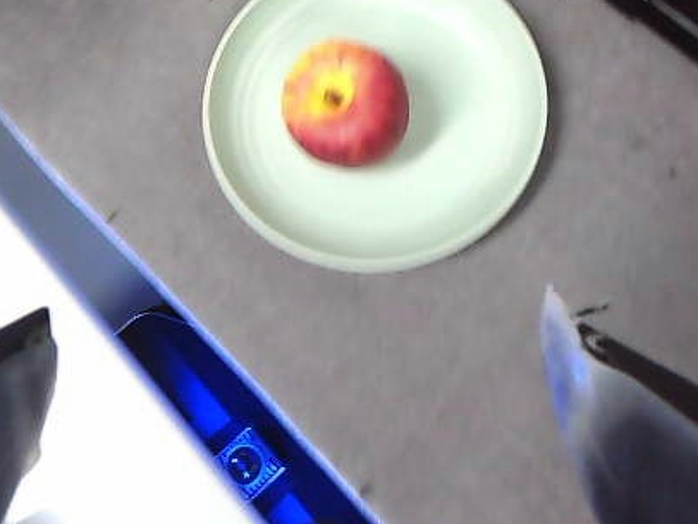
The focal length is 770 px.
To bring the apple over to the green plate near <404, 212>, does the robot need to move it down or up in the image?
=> Down
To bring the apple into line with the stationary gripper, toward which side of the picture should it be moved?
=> Left
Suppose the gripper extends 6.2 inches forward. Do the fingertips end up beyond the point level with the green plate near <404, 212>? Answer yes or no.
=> No
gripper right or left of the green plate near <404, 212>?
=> Left
